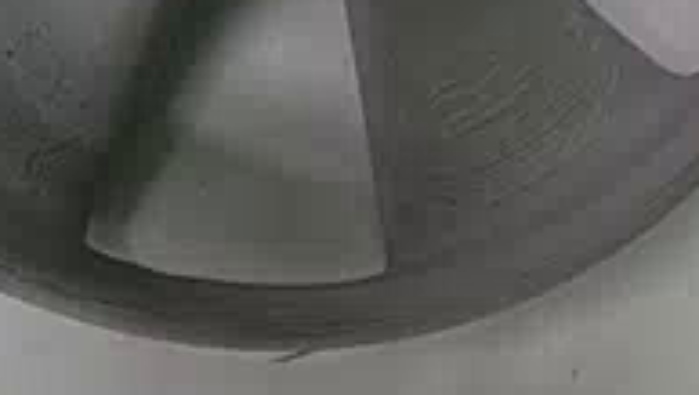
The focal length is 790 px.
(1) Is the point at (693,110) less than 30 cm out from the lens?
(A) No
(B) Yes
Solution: B
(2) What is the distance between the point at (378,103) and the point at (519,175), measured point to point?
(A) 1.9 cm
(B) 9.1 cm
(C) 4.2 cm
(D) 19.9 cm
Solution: C
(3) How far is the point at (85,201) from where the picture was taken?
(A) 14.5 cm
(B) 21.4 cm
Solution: B
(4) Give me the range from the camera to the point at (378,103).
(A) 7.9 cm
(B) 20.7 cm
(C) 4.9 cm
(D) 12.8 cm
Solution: B
